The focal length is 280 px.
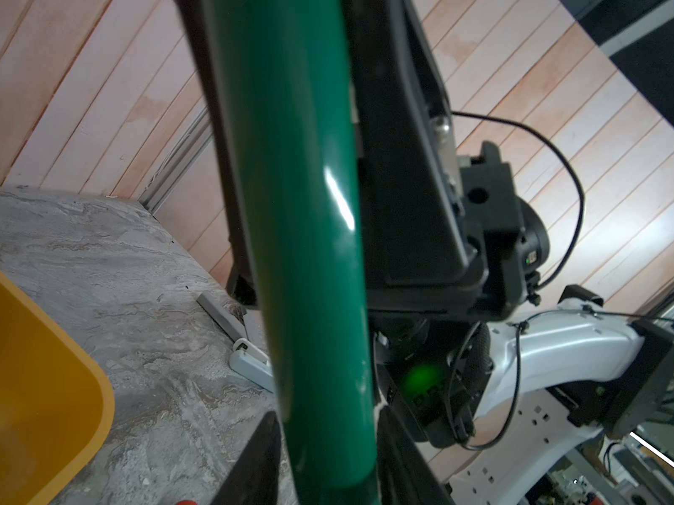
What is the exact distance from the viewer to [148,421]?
28.8cm

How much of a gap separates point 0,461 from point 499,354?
37.1 cm

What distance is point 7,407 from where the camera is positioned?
0.20 m

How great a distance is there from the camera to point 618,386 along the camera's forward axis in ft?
0.97

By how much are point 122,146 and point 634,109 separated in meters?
1.09

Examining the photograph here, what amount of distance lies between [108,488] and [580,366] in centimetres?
44.2

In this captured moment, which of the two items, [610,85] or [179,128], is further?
[610,85]

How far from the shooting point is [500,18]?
640 millimetres

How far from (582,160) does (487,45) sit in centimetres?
33.5

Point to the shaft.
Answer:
(311, 219)

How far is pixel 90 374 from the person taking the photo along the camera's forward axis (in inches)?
8.09

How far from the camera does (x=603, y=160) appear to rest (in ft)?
2.26

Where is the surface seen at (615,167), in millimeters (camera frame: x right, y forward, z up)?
(654, 692, 186)

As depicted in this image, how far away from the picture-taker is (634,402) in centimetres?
28.5

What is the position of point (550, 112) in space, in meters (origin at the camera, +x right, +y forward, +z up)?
(0.486, 0.669, 0.299)

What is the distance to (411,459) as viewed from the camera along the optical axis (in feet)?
0.23

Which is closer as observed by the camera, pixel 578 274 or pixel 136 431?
pixel 136 431

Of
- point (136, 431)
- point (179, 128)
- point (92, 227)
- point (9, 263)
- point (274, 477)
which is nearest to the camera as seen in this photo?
point (274, 477)
